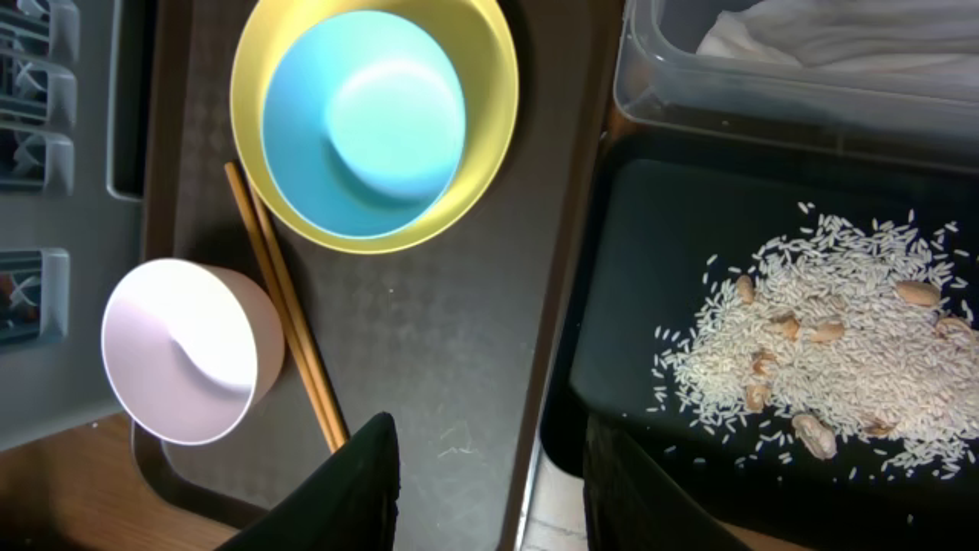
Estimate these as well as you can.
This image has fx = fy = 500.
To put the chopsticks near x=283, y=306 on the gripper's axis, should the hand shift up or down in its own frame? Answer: down
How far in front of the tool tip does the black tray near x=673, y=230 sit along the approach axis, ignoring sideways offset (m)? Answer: 0.193
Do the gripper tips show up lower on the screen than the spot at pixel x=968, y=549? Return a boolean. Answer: false
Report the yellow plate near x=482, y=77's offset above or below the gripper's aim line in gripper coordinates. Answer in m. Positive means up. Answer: 0.055
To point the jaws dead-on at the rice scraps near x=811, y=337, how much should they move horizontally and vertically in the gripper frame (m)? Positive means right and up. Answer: [0.173, -0.069]
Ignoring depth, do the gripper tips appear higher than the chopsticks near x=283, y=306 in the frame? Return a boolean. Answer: false
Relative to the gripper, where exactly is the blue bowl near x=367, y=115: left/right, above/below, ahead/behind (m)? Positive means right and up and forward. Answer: [-0.075, 0.032, 0.250]
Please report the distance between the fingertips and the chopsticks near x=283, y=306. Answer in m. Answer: 0.280
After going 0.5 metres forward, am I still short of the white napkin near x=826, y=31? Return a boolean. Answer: false
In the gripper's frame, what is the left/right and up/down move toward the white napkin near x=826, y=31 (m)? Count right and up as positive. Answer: [0.162, 0.079]
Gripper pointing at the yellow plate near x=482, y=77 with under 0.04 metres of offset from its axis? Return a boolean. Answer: false
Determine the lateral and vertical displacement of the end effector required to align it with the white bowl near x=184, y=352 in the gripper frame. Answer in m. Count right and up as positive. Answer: [-0.223, -0.133]
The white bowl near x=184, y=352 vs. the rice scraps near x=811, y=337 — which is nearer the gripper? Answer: rice scraps
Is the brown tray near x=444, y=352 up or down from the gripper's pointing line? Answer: down
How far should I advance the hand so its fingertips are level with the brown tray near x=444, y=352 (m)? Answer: 0.196
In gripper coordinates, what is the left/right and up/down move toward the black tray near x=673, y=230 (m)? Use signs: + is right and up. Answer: [0.105, -0.023]
